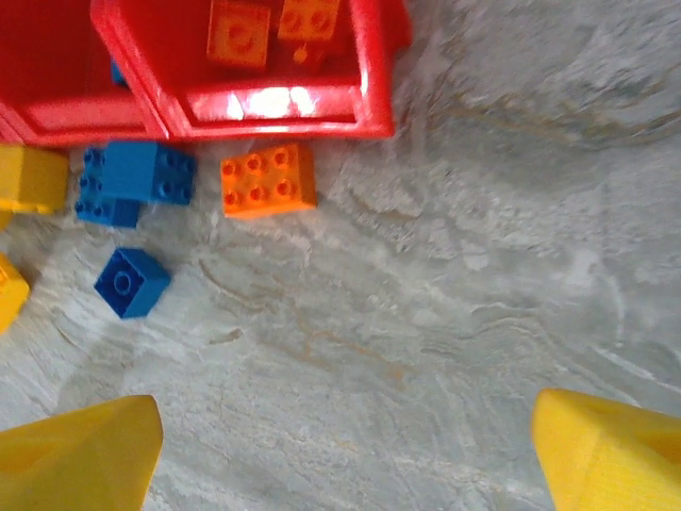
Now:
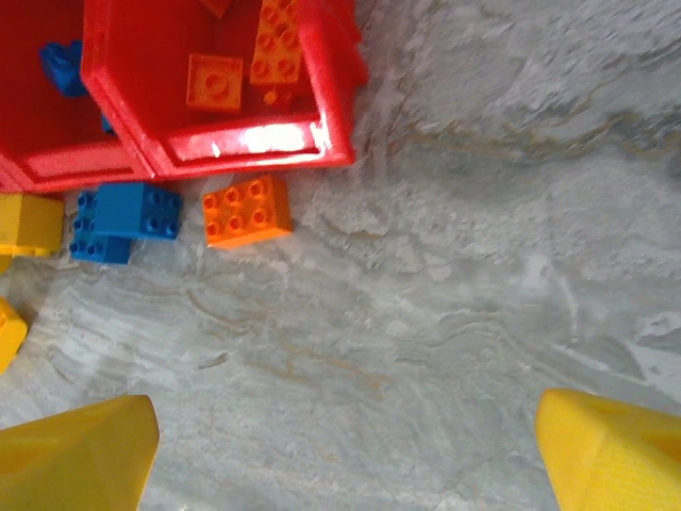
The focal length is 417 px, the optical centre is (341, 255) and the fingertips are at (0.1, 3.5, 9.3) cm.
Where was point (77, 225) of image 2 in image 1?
[82, 183]
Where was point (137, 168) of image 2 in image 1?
[151, 126]
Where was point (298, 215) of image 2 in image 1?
[324, 188]
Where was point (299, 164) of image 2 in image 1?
[331, 133]
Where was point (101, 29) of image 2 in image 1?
out of view
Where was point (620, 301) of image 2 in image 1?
[675, 307]
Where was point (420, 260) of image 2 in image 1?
[456, 246]
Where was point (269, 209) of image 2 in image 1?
[294, 181]
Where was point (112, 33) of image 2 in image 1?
out of view
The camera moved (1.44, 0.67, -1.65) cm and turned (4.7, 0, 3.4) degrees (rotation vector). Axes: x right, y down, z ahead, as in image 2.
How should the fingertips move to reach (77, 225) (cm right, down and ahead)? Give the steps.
Same point in image 1: (82, 183)
Lens distortion: small
Without the rotation = (82, 183) rotated by (-4.7, 0, -3.4) degrees = (82, 233)
Disparity in y = 233 - 225 = 8 px, too small to triangulate
Estimated depth: about 28.2 cm
Right of the camera: about -18.1 cm
Down from the camera: about -2.1 cm
From the fingertips = (right, down, depth) - fingertips = (-18.1, -2.1, 28.2) - (0.1, 3.5, 9.3) = (-18.2, -5.6, 18.9) cm
Between the fingers? no
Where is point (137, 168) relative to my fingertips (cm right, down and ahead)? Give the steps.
Same point in image 1: (151, 126)
Lens distortion: small
Without the rotation = (151, 126) rotated by (-4.7, 0, -3.4) degrees = (149, 174)
Disparity in x = 149 - 137 = 12 px
Pixels from centre = 149 - 341 = -192 px
Depth = (focal length * move right - pixels from centre * move ahead) / disparity = (417 * 1.44 - (-192) * (-1.65)) / 12 = (600.48 - 316.8) / 12 = 283.68 / 12 = 23.6 cm
Right of the camera: about -11.7 cm
Down from the camera: about -5.0 cm
From the fingertips = (right, down, depth) - fingertips = (-11.7, -5.0, 23.6) - (0.1, 3.5, 9.3) = (-11.8, -8.5, 14.3) cm
Between the fingers? no
